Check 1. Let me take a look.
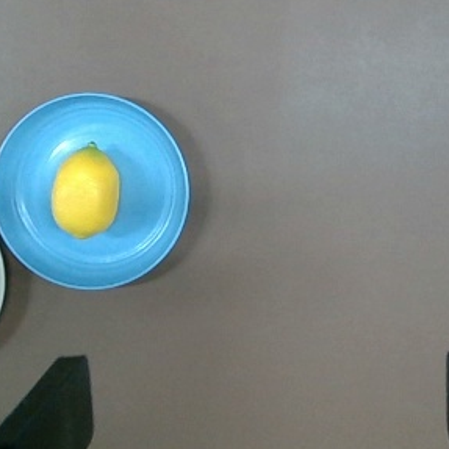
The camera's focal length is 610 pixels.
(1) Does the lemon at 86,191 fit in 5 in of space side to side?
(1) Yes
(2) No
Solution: 1
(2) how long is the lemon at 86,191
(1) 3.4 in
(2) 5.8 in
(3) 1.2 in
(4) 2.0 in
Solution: 1
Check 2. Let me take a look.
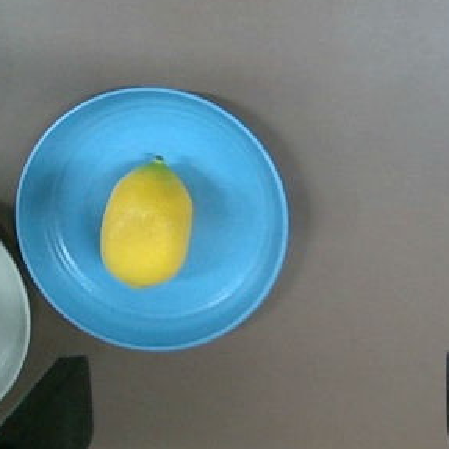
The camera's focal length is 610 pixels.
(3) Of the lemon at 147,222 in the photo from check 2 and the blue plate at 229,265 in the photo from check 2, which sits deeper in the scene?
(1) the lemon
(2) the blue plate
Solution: 2
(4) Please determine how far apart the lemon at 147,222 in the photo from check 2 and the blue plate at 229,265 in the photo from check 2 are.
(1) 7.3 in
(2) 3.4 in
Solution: 2
